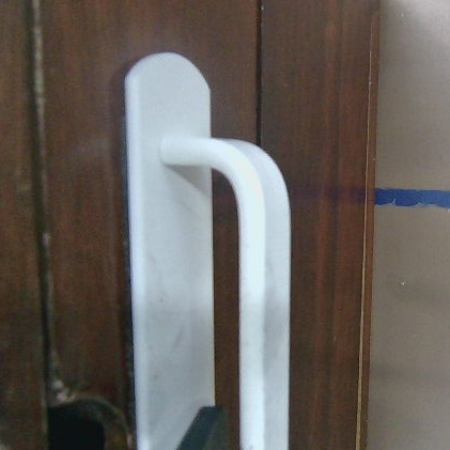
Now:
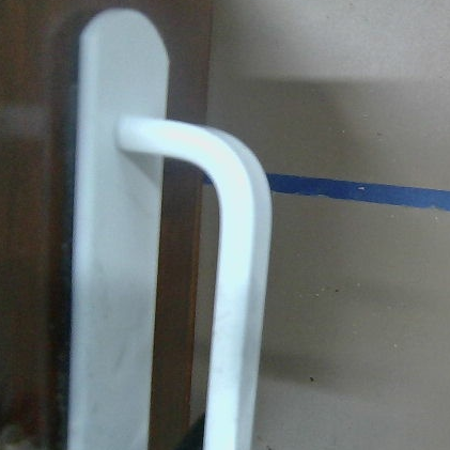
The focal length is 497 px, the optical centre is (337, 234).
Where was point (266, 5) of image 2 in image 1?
[434, 25]
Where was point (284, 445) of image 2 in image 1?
out of view
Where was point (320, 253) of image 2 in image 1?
out of view
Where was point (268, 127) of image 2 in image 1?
[441, 145]
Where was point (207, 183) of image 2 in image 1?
[379, 204]
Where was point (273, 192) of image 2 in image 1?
[447, 210]
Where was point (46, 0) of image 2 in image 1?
moved
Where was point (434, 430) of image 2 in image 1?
out of view
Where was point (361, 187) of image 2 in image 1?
out of view
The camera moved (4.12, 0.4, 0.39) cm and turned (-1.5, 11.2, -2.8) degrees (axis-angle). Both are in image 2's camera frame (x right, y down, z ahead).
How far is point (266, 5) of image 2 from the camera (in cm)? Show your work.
Same point in image 1: (434, 25)
Lens distortion: small
Without the rotation = (434, 25) rotated by (1.5, -11.2, 2.8) degrees = (346, 17)
Disparity in x = 346 - 266 = 80 px
Pixels from centre = 346 - 337 = 9 px
Depth = (focal length * move right - pixels from centre * move ahead) / disparity = (497 * 4.12 - 9 * 0.39) / 80 = (2047.64 - 3.51) / 80 = 2044.13 / 80 = 25.6 cm
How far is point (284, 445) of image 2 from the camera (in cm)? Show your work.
Same point in image 1: out of view, so can't triangulate
Estimated depth: about 27.8 cm
